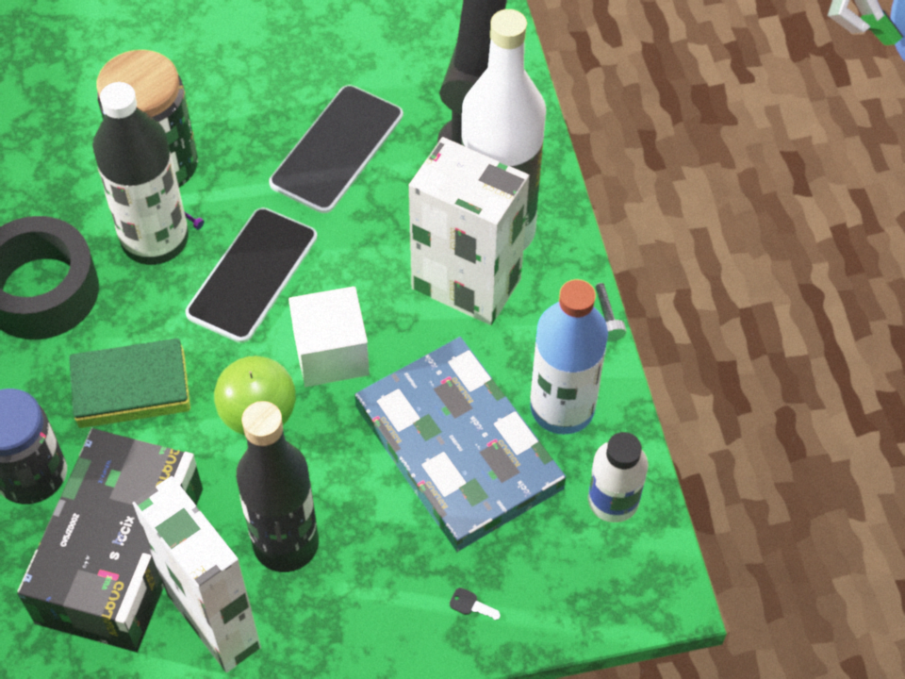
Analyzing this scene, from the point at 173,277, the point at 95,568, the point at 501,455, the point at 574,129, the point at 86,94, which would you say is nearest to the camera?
the point at 95,568

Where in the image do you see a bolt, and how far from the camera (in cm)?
[608,313], 157.0 cm

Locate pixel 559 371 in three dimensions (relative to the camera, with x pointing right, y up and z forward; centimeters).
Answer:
(9.4, -2.8, 142.2)

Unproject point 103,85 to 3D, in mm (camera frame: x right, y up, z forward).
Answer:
(-335, 244, 1560)

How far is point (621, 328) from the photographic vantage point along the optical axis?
1554 mm

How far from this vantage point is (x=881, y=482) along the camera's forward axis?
2489 mm

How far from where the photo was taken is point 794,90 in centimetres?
289.2

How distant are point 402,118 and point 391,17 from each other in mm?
144

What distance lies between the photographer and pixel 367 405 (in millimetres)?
1503

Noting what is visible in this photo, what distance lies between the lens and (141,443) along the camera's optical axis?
1431 millimetres

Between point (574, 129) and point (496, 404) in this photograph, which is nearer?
point (496, 404)

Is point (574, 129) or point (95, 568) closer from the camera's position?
point (95, 568)

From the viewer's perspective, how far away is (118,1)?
179.7cm

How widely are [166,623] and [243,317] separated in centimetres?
31.5

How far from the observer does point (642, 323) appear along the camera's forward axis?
263.5 centimetres

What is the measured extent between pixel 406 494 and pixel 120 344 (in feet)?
1.053

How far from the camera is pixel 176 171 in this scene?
1.635 metres

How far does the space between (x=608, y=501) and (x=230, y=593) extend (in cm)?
35.5
